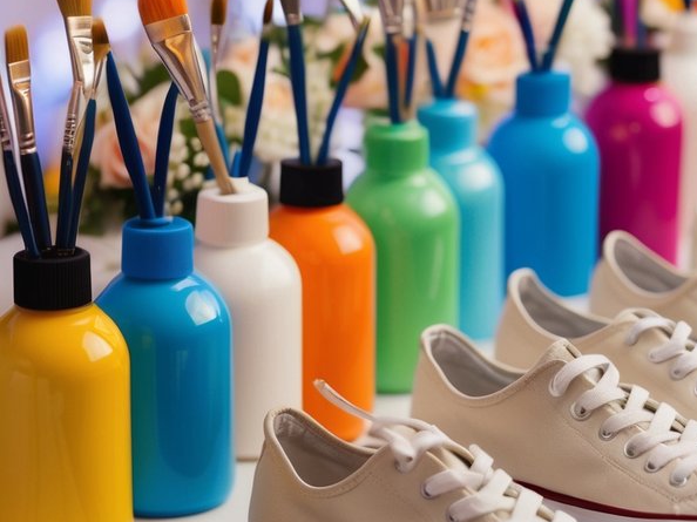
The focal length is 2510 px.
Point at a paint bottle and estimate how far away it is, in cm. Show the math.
Pixel: (173, 370)
Opposite edges: (156, 218), (190, 515)
Size in pixels = √((190 - 156)² + (515 - 218)²) = 299 px
Physical size ≈ 16.4 cm
Depth = focal length · physical size / size in pixels = 2510 · 16.4 / 299 = 137.7 cm
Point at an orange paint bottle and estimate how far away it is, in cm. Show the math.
Pixel: (330, 289)
Opposite edges: (312, 165), (352, 440)
Size in pixels = √((352 - 312)² + (440 - 165)²) = 278 px
Physical size ≈ 16.6 cm
Depth = focal length · physical size / size in pixels = 2510 · 16.6 / 278 = 149.9 cm
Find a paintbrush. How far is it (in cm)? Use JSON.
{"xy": [80, 73], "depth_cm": 130.2}
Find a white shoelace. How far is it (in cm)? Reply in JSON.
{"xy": [485, 497], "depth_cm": 123.0}
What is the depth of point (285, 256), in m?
1.46
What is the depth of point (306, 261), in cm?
148.7
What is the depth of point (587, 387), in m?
1.32
